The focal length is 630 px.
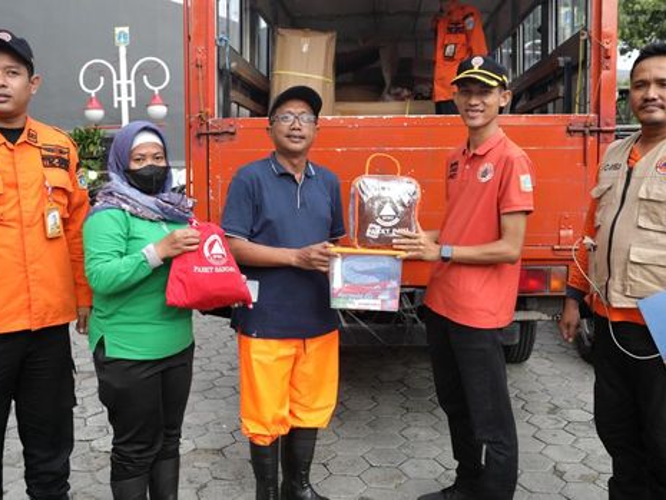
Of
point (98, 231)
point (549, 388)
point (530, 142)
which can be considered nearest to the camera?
point (98, 231)

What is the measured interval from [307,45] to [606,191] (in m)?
2.33

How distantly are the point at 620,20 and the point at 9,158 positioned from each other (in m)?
14.3

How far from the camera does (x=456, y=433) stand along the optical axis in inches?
103

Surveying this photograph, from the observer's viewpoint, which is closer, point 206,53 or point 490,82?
point 490,82

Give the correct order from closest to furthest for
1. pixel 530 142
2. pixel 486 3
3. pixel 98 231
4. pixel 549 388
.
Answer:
pixel 98 231
pixel 530 142
pixel 549 388
pixel 486 3

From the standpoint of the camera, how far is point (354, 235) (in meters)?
2.32

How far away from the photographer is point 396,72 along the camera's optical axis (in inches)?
241

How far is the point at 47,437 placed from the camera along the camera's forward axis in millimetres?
2340

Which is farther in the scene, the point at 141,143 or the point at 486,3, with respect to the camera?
the point at 486,3

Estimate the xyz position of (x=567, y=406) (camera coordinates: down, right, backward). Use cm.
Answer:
(99, 149, -397)

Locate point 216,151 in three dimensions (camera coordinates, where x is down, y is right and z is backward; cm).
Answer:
(-50, -59, -318)

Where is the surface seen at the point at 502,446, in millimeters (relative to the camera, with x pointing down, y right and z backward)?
(736, 634, -2350)

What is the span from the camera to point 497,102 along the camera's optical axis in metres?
2.29

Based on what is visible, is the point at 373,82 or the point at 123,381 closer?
the point at 123,381

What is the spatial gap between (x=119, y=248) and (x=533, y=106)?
337 centimetres

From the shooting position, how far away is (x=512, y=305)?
2.38m

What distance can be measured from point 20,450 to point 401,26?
4.81m

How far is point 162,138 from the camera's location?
2.19 m

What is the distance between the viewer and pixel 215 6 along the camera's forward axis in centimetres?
326

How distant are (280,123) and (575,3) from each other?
2169mm

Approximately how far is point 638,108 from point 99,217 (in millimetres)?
1792

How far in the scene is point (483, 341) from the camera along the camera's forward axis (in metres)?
2.30
